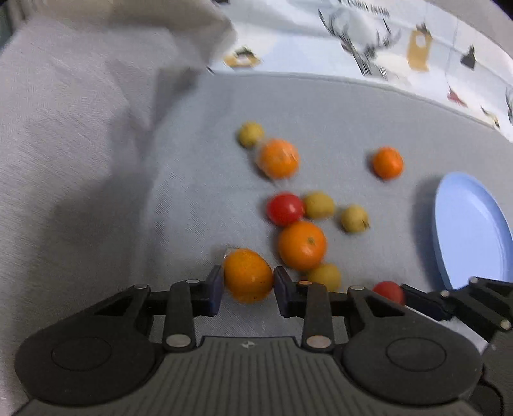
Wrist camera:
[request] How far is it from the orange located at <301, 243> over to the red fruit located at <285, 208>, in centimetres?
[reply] Roughly 3.3 cm
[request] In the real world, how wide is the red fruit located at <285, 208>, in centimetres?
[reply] Roughly 3.2 cm
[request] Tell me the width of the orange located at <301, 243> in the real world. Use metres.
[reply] Roughly 0.040 m
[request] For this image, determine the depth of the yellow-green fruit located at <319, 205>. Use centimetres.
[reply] Roughly 20.8 cm
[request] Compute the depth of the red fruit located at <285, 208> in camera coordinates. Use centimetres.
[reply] Roughly 19.9 cm
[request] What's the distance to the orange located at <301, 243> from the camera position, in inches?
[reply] Roughly 7.3 in
